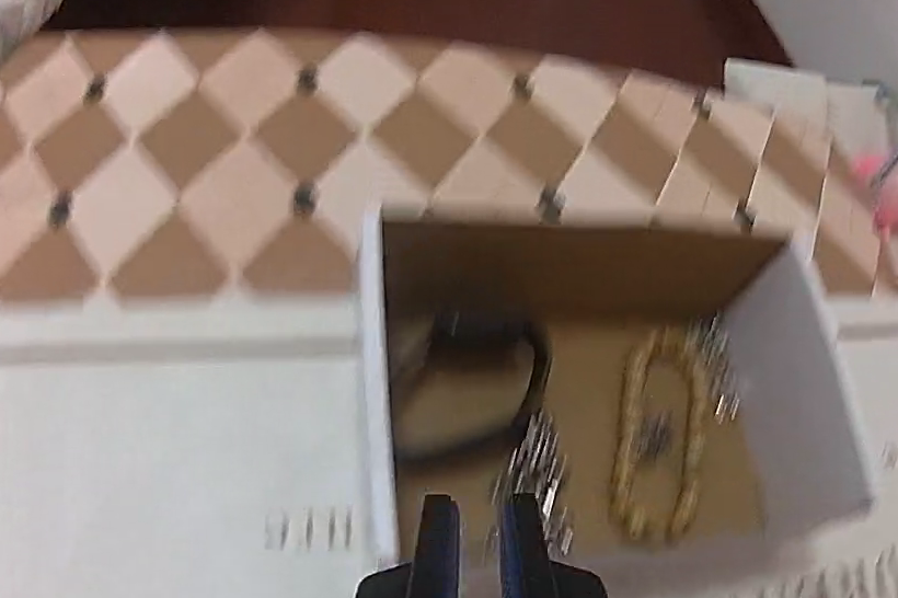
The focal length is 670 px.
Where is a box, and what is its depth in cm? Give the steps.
Position in the image: (782, 471)
Edge pixels: (609, 567), (626, 226)
Span in pixels = √((626 - 609)² + (567 - 226)²) = 341 px
True span ≈ 13.4 cm
Distance from the camera = focal length · true span / span in pixels = 670 · 13.4 / 341 = 26.3 cm
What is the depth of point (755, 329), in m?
0.288
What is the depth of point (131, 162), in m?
0.293
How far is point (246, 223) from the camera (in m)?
0.291
